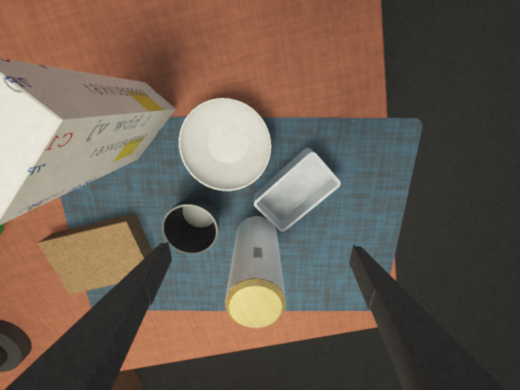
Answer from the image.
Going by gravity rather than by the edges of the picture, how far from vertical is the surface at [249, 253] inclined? 0 degrees.
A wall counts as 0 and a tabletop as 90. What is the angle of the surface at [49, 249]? 90 degrees.
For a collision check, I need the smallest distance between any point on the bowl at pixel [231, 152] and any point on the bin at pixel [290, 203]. 19 millimetres.
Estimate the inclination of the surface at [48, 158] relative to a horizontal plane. 90 degrees.
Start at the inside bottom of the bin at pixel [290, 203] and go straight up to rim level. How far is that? 27 millimetres.
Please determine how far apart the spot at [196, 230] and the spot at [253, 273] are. 139 millimetres.
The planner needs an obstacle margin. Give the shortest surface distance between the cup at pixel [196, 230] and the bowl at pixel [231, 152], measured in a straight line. 18 millimetres.
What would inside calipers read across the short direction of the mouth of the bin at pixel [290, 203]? 48 millimetres.
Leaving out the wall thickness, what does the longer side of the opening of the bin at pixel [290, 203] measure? 86 millimetres.
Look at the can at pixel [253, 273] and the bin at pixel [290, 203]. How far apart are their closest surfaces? 7 millimetres.
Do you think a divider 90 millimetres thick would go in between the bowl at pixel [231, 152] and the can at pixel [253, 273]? No.
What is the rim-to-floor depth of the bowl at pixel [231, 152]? 27 millimetres.
